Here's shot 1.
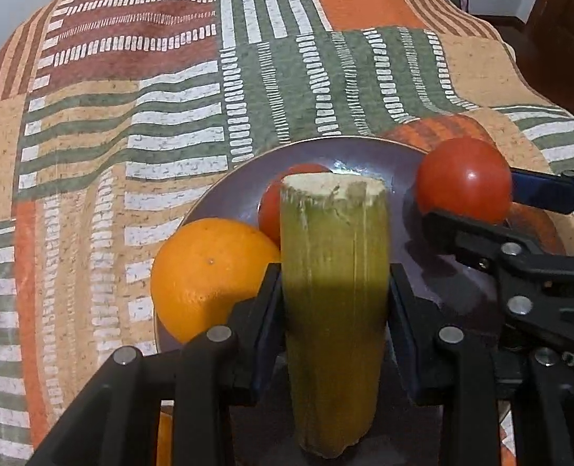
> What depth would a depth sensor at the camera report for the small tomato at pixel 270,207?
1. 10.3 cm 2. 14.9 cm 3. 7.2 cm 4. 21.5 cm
2
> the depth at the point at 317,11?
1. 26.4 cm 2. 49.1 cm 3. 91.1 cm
1
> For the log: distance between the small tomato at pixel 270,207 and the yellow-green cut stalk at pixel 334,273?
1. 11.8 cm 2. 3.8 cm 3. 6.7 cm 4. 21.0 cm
3
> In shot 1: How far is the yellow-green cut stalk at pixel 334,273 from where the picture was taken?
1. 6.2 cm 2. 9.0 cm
2
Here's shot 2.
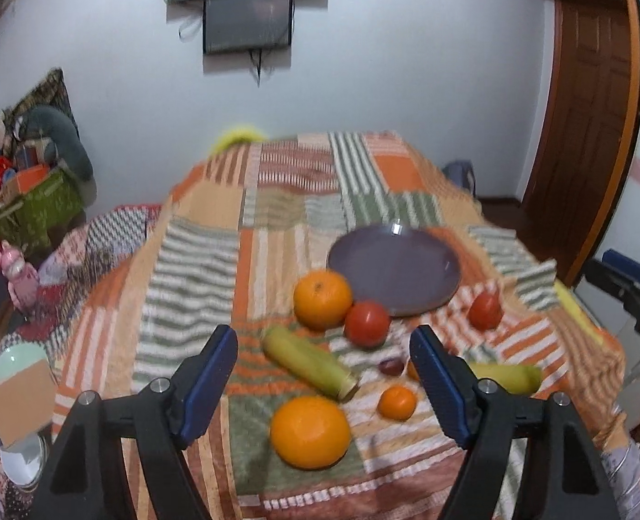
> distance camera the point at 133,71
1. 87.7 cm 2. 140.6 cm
1
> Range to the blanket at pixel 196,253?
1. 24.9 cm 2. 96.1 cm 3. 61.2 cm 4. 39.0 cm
4
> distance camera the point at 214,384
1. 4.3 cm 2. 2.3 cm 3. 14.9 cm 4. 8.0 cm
4
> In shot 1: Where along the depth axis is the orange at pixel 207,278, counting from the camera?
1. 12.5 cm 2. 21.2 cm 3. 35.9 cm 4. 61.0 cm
1
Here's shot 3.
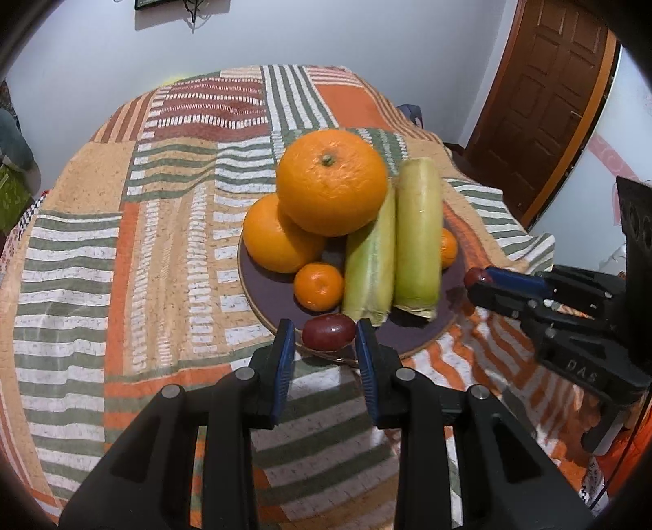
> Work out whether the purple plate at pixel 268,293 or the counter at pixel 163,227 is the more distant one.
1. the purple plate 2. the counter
2
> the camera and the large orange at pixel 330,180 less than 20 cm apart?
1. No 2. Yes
2
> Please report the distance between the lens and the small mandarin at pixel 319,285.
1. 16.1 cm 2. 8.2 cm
1
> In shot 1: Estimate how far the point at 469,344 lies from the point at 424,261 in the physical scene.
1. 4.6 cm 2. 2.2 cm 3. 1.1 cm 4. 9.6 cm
4
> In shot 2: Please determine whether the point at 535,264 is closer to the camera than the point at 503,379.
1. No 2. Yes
1
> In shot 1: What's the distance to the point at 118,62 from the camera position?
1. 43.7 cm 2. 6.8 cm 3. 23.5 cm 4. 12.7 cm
3
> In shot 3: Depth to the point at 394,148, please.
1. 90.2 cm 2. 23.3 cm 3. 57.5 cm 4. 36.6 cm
4
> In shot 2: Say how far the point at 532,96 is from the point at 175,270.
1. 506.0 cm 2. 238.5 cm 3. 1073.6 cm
2
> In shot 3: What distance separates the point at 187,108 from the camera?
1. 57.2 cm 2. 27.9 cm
2
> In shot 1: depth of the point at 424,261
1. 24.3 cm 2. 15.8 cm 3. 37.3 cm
2
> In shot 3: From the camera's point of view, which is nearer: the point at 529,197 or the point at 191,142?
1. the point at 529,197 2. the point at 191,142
2
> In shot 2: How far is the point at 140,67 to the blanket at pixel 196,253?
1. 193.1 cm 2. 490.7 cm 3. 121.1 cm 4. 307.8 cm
3
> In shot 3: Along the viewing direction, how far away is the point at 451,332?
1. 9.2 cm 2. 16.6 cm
2
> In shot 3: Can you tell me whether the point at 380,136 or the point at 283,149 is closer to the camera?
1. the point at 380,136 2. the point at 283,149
2
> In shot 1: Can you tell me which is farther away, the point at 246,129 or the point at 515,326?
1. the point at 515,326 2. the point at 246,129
2
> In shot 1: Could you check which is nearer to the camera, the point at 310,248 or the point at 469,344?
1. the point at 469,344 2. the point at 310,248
1
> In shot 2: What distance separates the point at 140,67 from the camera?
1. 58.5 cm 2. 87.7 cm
2
